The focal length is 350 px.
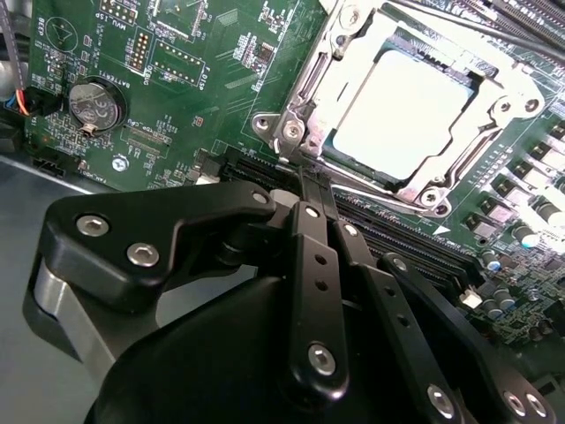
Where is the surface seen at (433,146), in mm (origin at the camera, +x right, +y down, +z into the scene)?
(63, -27, 145)

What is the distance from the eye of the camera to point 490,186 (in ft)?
0.525

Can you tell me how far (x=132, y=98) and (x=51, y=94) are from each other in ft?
0.115

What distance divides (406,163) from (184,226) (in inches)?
4.01

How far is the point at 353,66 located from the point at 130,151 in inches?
4.12

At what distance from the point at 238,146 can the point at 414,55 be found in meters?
0.079

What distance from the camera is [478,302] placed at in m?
0.174

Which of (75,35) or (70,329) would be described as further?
(75,35)

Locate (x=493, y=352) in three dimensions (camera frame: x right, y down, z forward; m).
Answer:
(0.056, 0.037, 0.091)

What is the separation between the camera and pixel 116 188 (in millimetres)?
172

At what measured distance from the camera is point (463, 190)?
0.531 ft

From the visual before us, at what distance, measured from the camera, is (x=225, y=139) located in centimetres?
15.4

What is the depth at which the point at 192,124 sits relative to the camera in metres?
0.152

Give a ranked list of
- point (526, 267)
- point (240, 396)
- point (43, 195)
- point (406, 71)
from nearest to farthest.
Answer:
point (240, 396) < point (406, 71) < point (43, 195) < point (526, 267)

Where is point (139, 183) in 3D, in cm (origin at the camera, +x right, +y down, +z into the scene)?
(-6.9, -1.3, 16.9)

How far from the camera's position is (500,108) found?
0.135m

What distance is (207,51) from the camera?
0.135m

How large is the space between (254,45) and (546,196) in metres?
0.149

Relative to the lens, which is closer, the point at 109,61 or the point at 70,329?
the point at 70,329

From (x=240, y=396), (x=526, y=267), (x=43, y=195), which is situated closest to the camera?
(x=240, y=396)

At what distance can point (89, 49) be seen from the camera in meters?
0.137

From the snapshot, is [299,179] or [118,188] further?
[118,188]

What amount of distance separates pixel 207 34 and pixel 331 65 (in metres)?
0.048
